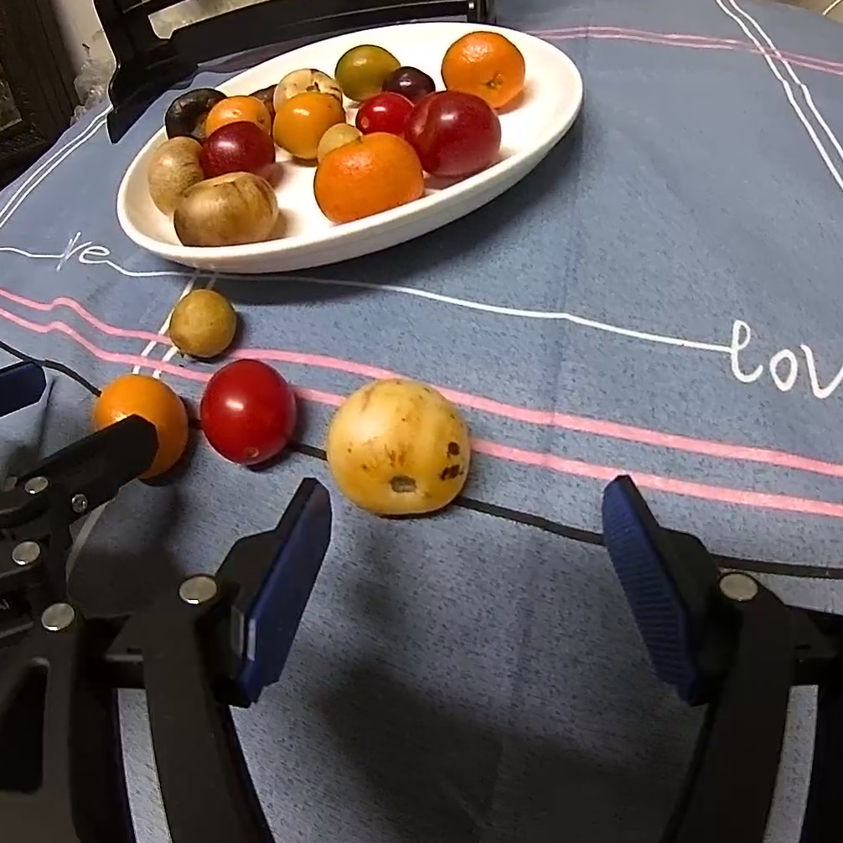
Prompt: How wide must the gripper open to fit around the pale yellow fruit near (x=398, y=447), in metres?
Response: 0.037 metres.

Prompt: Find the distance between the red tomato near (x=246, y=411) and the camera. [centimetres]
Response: 14.1 centimetres.

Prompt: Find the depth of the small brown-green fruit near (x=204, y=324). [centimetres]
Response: 17.3 centimetres.

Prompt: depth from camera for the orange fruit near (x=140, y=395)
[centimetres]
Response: 14.3 centimetres.

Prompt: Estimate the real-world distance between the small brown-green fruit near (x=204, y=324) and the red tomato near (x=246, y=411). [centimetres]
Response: 5.4 centimetres.

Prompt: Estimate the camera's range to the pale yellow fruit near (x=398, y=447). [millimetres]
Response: 123 millimetres.

